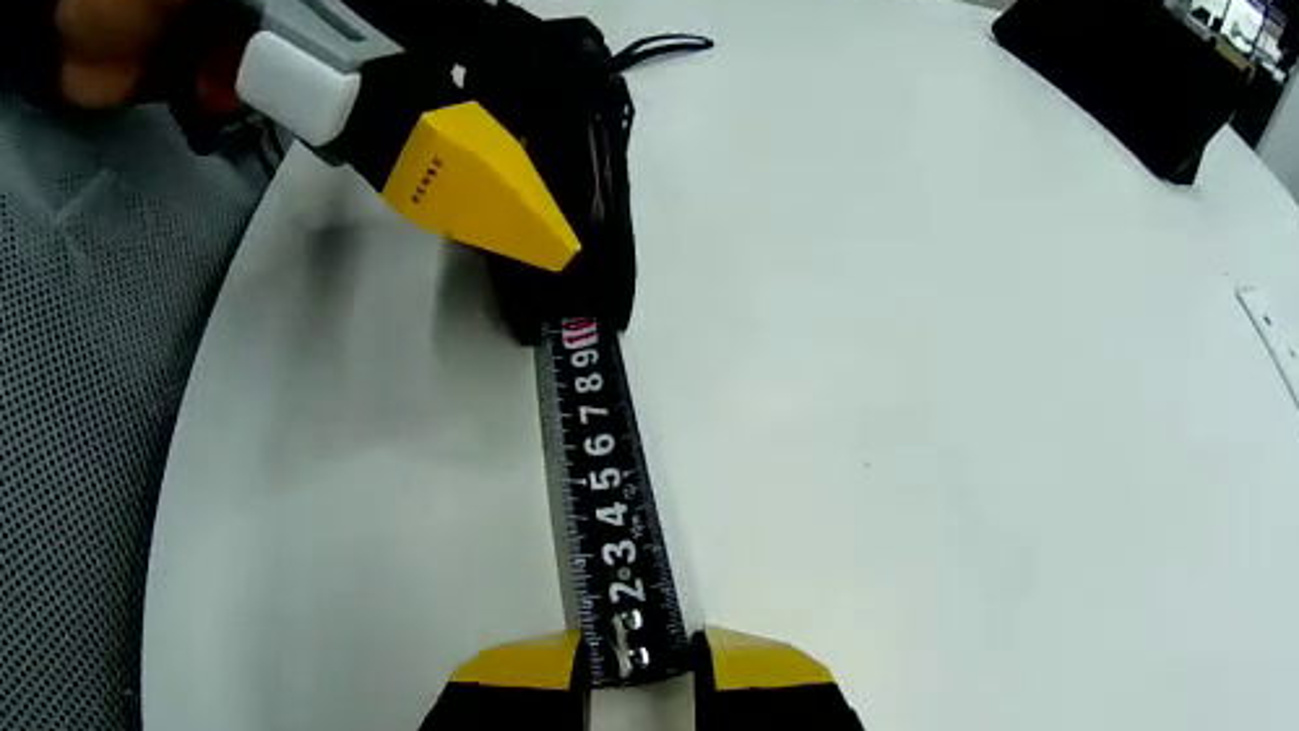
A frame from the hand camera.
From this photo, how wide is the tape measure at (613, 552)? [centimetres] 2.6
